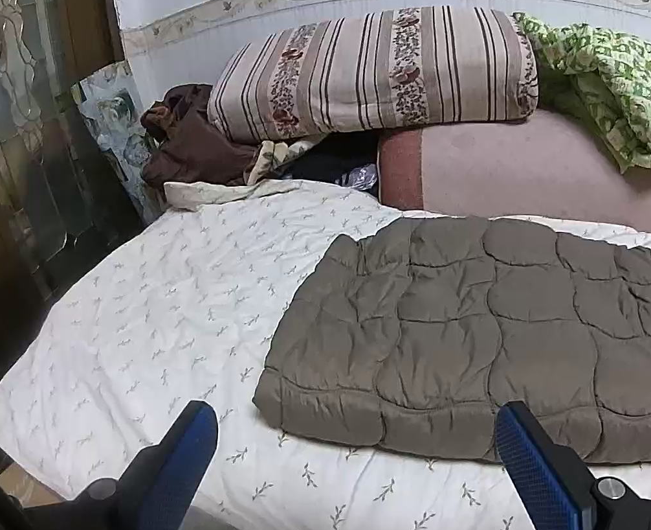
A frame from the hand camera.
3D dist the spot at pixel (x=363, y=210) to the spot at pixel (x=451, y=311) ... 496 mm
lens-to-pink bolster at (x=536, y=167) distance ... 734 mm
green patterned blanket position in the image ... (x=639, y=102)
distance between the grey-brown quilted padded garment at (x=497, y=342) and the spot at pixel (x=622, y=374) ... 128 mm
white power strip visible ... False
